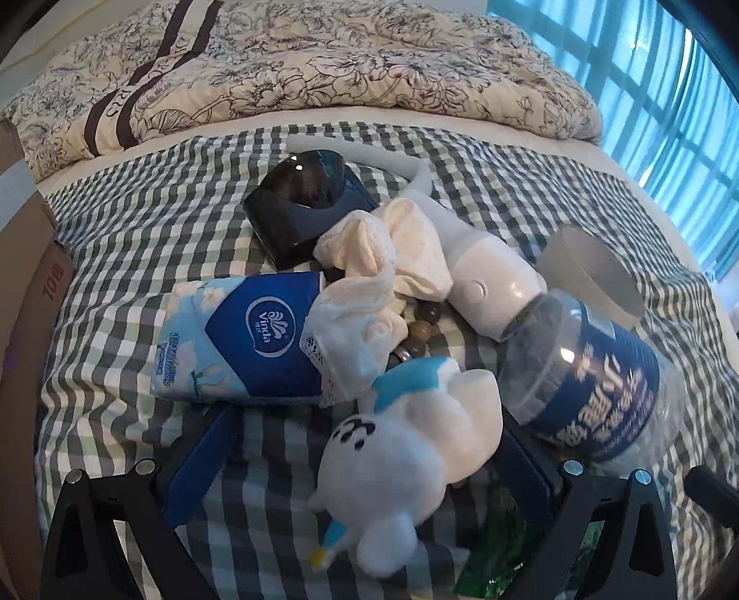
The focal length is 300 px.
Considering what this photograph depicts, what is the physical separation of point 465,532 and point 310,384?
3.36 inches

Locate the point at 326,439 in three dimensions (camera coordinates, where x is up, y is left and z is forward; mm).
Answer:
(-52, 16, 100)

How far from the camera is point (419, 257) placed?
0.402 feet

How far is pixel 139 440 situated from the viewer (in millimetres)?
87

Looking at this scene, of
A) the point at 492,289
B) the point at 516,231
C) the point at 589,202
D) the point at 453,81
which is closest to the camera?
the point at 492,289

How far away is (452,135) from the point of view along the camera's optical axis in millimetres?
284

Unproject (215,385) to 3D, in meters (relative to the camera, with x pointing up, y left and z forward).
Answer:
(-0.030, 0.054, 0.091)

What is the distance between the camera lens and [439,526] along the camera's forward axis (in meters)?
0.086

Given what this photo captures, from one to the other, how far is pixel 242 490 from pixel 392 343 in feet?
0.264

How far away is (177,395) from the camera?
9.0 cm

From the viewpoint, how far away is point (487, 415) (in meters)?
0.076

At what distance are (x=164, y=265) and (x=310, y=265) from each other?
96 millimetres

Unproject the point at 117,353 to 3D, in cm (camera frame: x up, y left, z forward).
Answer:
(-2.4, 12.6, 10.6)

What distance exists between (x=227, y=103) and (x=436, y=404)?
1.479ft

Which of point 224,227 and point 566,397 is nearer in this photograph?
point 566,397

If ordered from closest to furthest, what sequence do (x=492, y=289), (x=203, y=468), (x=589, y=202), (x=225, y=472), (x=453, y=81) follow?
(x=203, y=468) < (x=225, y=472) < (x=492, y=289) < (x=589, y=202) < (x=453, y=81)

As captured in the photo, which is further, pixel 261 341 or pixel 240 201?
pixel 240 201

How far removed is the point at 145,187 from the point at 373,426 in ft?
0.968

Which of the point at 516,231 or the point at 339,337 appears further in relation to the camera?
the point at 516,231

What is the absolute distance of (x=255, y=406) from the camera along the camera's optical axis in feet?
0.346

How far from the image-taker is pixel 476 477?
0.323 ft

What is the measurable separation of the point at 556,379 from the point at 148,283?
0.210 meters

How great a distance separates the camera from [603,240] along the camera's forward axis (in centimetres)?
20.9
